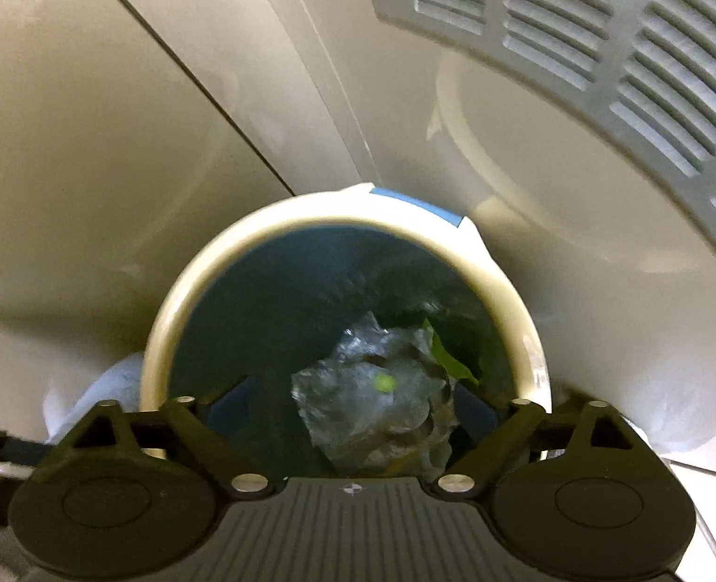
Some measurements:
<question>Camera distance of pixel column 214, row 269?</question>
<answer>256mm</answer>
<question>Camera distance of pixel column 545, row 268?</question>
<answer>188mm</answer>
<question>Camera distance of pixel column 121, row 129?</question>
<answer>170mm</answer>
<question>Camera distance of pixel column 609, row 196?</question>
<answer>99mm</answer>
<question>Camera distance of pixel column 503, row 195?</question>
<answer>168mm</answer>
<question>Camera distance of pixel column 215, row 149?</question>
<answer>237mm</answer>
